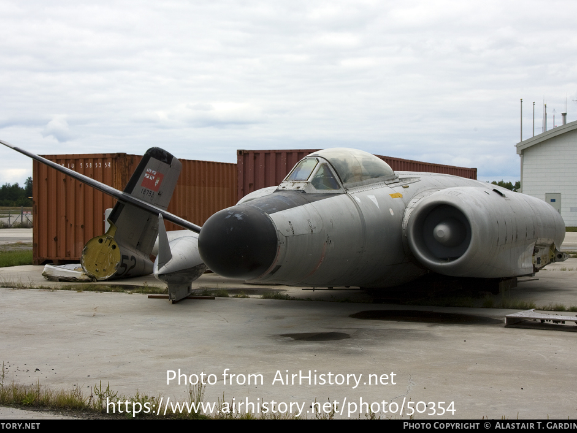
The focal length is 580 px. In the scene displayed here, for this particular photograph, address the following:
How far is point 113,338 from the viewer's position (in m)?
7.05

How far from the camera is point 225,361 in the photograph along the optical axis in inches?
228

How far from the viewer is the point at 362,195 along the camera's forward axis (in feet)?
27.2

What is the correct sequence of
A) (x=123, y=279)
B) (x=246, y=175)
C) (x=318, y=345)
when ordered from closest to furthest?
1. (x=318, y=345)
2. (x=123, y=279)
3. (x=246, y=175)

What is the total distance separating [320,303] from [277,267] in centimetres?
364

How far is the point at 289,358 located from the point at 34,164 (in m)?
14.3

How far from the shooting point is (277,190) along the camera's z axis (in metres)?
7.87

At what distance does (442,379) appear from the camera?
5.10 meters

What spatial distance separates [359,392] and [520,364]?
6.22 ft

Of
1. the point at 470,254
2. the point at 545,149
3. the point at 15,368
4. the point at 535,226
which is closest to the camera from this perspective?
the point at 15,368

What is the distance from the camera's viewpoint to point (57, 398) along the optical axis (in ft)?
14.4

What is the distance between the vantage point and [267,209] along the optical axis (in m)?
6.64

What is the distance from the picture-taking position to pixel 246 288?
12380mm

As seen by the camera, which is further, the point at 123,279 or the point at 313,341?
the point at 123,279

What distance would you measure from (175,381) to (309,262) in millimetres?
2399

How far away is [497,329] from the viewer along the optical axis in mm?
7548

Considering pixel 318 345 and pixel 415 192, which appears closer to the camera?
pixel 318 345

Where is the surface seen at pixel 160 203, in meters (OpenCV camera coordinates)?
(-2.75, -0.28, 12.52)

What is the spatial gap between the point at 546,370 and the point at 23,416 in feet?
14.6

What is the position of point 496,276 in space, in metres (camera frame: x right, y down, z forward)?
(3.18, 0.92, 8.96)

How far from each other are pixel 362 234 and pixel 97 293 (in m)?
5.99

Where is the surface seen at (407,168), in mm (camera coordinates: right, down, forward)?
(3807, -1541, 18755)

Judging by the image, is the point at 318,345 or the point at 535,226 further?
the point at 535,226
